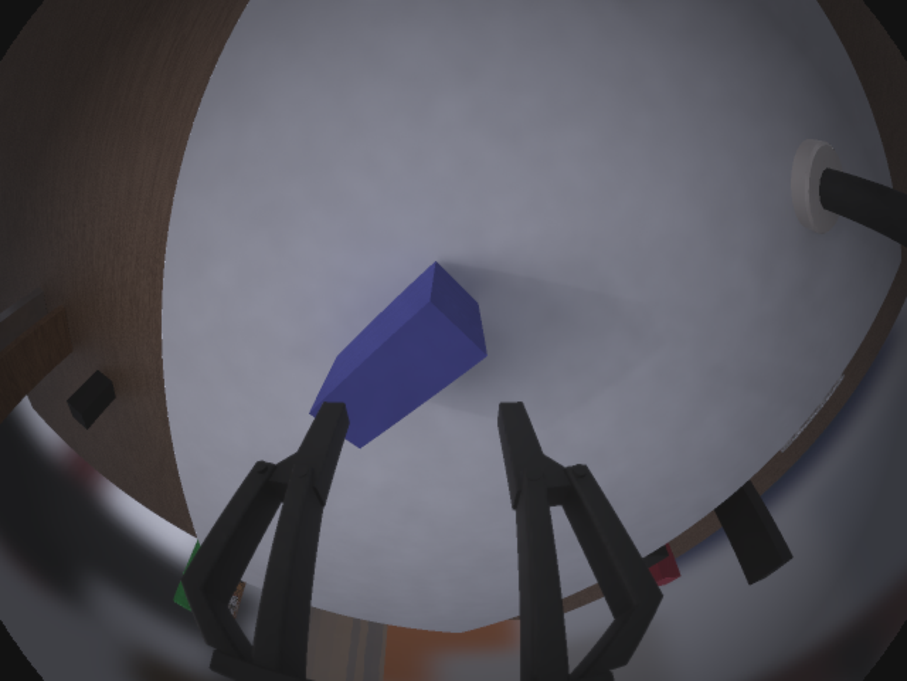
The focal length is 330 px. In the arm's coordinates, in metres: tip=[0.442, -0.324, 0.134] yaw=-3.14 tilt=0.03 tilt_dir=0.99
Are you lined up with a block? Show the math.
Block: at (406, 355)
Spot straight below the gripper: (428, 353)
Gap right in the picture ≈ -0.011 m
Gap up in the picture ≈ -0.001 m
Picture right, in the arm's axes = (cos(yaw), sin(yaw)) = (cos(-3.14), sin(-3.14)) = (-1.000, -0.002)
Picture up, in the arm's axes = (-sin(yaw), cos(yaw)) = (0.002, -1.000)
Move = gap right × picture right + gap up × picture up = -0.011 × (-1.000, -0.002) + (-0.001) × (0.002, -1.000) = (0.011, 0.001) m
New position = tip + move = (0.442, -0.324) + (0.011, 0.001) = (0.453, -0.323) m
Length of the move = √(0.011² + 0.001²) = 0.011 m
Lined up (within 0.02 m)? 0.011 < 0.02, so yes
